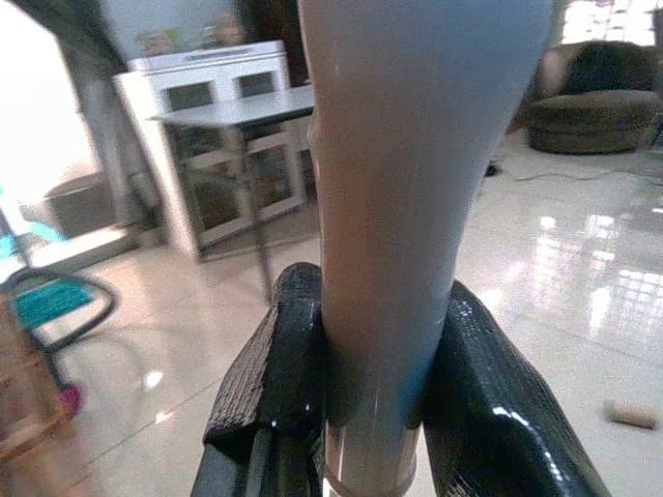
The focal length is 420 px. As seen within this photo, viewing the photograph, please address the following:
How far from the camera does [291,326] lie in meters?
0.06

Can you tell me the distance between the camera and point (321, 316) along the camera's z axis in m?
0.07

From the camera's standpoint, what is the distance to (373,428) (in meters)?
0.08

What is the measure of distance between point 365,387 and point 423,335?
1.4cm

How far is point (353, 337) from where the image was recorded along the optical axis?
0.213 feet

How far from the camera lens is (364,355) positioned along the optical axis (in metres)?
0.07

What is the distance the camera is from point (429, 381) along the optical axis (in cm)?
7.3

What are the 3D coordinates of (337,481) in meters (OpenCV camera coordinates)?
(0.000, 0.052, 0.094)

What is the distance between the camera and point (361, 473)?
0.09 meters

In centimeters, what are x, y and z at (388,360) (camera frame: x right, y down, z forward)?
(0.8, 1.8, 6.7)

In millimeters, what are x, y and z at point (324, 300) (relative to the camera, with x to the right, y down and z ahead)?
(-2, 8, 67)

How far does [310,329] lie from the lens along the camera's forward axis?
2.46 inches

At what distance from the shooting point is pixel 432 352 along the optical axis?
6.9 centimetres

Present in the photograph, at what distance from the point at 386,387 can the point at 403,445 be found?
22mm
